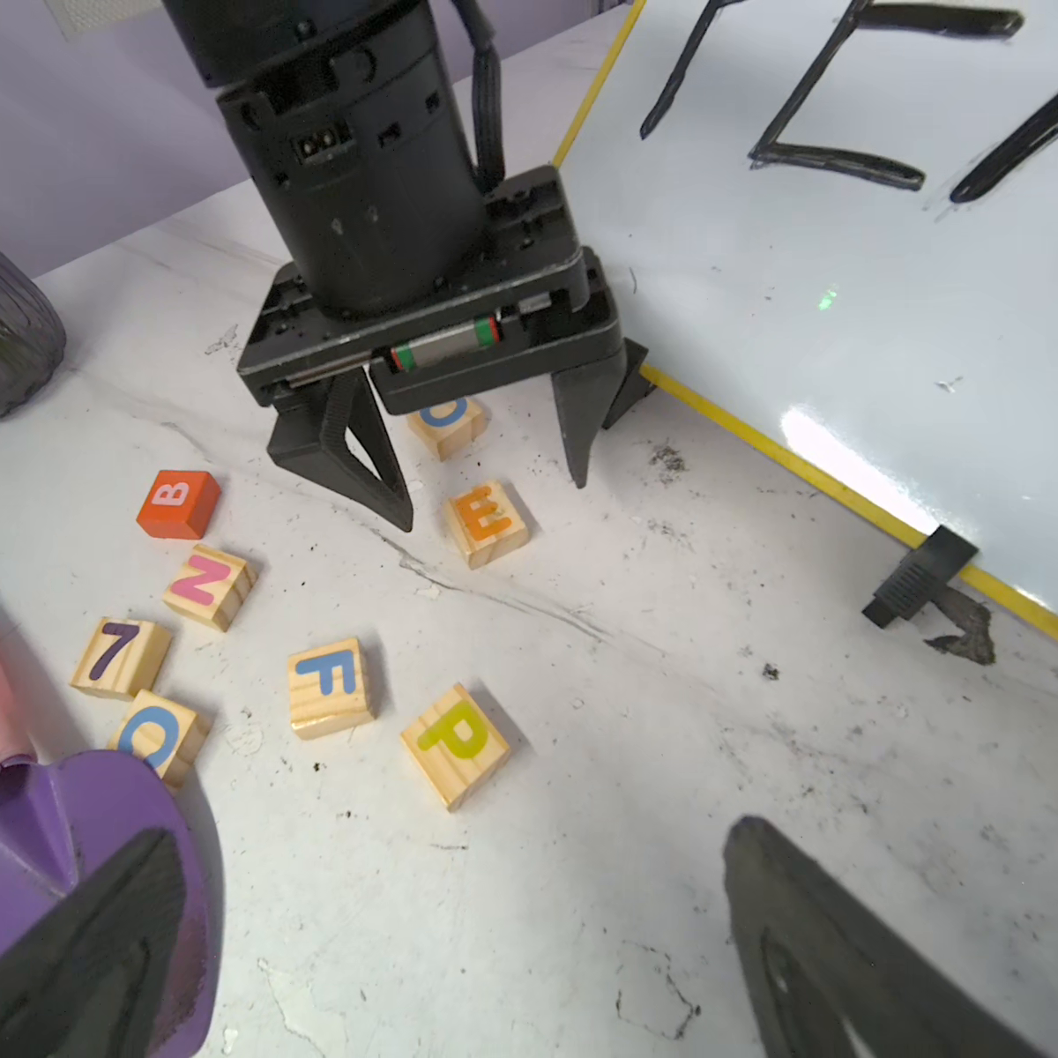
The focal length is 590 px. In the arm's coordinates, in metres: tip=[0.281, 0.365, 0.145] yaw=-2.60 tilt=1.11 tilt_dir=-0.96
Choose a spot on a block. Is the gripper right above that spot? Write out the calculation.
Block: pixel (456, 743)
Spot straight below the gripper: (497, 928)
Error right in the picture ≈ -0.011 m
Error up in the picture ≈ 0.051 m
Picture right, in the arm's axes = (cos(yaw), sin(yaw)) = (cos(-2.60), sin(-2.60)) = (-0.857, -0.516)
Picture up, in the arm's axes = (-sin(yaw), cos(yaw)) = (0.516, -0.857)
Move = error right * picture right + error up * picture up = -0.011 * (-0.857, -0.516) + 0.051 * (0.516, -0.857) = (0.036, -0.038) m
New position = tip + move = (0.281, 0.365) + (0.036, -0.038) = (0.317, 0.327) m
Distance to move = sqrt(0.036^2 + (-0.038)^2) = 0.052 m
Lined up (within 0.02 m)? 0.052 >= 0.02, so no
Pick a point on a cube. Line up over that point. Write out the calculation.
Cube: pixel (326, 674)
Spot straight below the gripper: (497, 928)
Error right in the picture ≈ -0.063 m
Error up in the picture ≈ 0.078 m
Picture right, in the arm's axes = (cos(yaw), sin(yaw)) = (cos(-2.60), sin(-2.60)) = (-0.857, -0.516)
Picture up, in the arm's axes = (-sin(yaw), cos(yaw)) = (0.516, -0.857)
Move = error right * picture right + error up * picture up = -0.063 * (-0.857, -0.516) + 0.078 * (0.516, -0.857) = (0.094, -0.034) m
New position = tip + move = (0.281, 0.365) + (0.094, -0.034) = (0.375, 0.331) m
Distance to move = sqrt(0.094^2 + (-0.034)^2) = 0.100 m
Lined up before moving (within 0.02 m)? 0.100 >= 0.02, so no
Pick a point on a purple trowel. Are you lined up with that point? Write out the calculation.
Purple trowel: pixel (68, 809)
Spot straight below the gripper: (497, 928)
Error right in the picture ≈ -0.149 m
Error up in the picture ≈ 0.031 m
Picture right, in the arm's axes = (cos(yaw), sin(yaw)) = (cos(-2.60), sin(-2.60)) = (-0.857, -0.516)
Picture up, in the arm's axes = (-sin(yaw), cos(yaw)) = (0.516, -0.857)
Move = error right * picture right + error up * picture up = -0.149 * (-0.857, -0.516) + 0.031 * (0.516, -0.857) = (0.144, 0.050) m
New position = tip + move = (0.281, 0.365) + (0.144, 0.050) = (0.425, 0.415) m
Distance to move = sqrt(0.144^2 + 0.050^2) = 0.152 m
Lined up (within 0.02 m)? 0.152 >= 0.02, so no
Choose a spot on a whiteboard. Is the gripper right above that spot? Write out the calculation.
Whiteboard: pixel (949, 346)
Spot straight below the gripper: (497, 928)
Error right in the picture ≈ 0.174 m
Error up in the picture ≈ 0.158 m
Picture right, in the arm's axes = (cos(yaw), sin(yaw)) = (cos(-2.60), sin(-2.60)) = (-0.857, -0.516)
Picture up, in the arm's axes = (-sin(yaw), cos(yaw)) = (0.516, -0.857)
Move = error right * picture right + error up * picture up = 0.174 * (-0.857, -0.516) + 0.158 * (0.516, -0.857) = (-0.068, -0.225) m
New position = tip + move = (0.281, 0.365) + (-0.068, -0.225) = (0.213, 0.140) m
Distance to move = sqrt((-0.068)^2 + (-0.225)^2) = 0.235 m
Lined up (within 0.02 m)? 0.235 >= 0.02, so no
